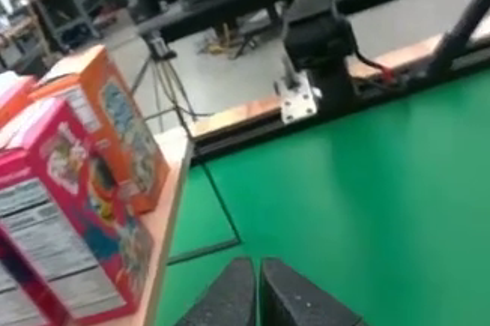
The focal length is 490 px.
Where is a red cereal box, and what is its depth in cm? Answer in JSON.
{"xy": [38, 178], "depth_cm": 24.4}
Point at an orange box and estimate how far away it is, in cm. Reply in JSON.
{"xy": [81, 80], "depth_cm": 34.0}
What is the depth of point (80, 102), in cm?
34.0
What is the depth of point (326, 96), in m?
0.711
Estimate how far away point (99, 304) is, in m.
0.290
